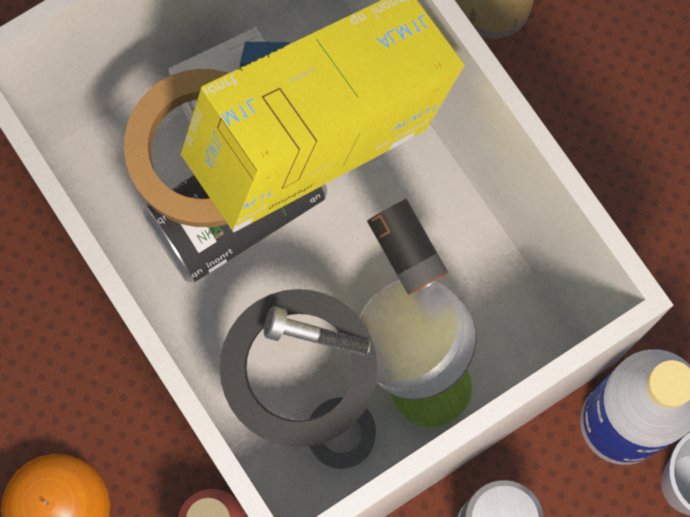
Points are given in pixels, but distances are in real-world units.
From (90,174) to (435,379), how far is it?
1.102ft

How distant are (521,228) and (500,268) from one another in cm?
5.5

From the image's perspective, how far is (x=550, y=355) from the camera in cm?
125.2

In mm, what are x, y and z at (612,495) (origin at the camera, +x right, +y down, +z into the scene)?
(203, 180, 1231)

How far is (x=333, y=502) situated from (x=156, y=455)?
5.51 inches

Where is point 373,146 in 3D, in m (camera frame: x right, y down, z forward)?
(0.019, -0.077, 1.105)

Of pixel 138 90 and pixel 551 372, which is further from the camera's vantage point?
pixel 138 90

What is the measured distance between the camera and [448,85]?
1087 millimetres

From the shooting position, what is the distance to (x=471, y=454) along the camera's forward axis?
1.187 metres

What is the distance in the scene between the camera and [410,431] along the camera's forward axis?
123.8 cm

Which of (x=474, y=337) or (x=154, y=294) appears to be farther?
(x=154, y=294)

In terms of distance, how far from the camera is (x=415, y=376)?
114.4 centimetres

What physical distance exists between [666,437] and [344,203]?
326mm

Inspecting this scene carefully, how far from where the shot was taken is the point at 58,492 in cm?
115.8

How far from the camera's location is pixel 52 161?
128.6 centimetres

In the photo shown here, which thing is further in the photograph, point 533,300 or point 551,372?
point 533,300

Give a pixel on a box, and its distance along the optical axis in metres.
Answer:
[318, 108], 1.029 metres

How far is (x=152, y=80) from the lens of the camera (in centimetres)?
129.0
